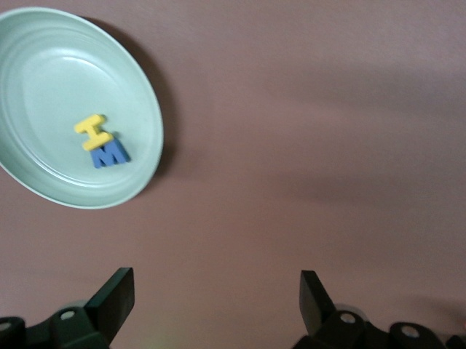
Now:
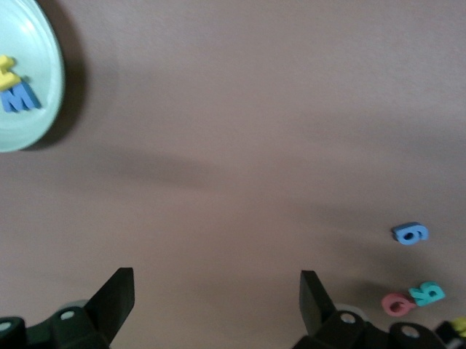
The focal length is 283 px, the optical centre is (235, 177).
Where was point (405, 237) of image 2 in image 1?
out of view
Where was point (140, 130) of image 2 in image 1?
[233, 176]
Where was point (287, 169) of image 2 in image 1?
[383, 205]
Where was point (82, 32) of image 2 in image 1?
[175, 84]
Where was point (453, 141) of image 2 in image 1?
out of view
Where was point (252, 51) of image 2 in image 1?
[357, 95]
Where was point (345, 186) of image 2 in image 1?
[441, 217]
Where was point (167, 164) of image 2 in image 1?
[260, 207]
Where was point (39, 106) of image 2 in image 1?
[129, 160]
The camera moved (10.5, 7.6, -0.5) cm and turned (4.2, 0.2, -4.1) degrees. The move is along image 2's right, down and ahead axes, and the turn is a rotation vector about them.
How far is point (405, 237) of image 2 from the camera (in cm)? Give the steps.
Same point in image 1: out of view, so can't triangulate
Estimated depth: about 33.6 cm
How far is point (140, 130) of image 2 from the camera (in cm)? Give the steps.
Same point in image 1: (233, 176)
Lens distortion: small
Without the rotation = (233, 176) rotated by (-4.2, -0.2, 4.1) degrees = (231, 197)
Disparity in x = 231 - 140 = 91 px
Pixels from centre = 231 - 235 = -4 px
Depth = (focal length * move right - pixels from centre * move ahead) / disparity = (283 * 10.5 - (-4) * (-0.5)) / 91 = (2971.5 - 2) / 91 = 2969.5 / 91 = 32.6 cm
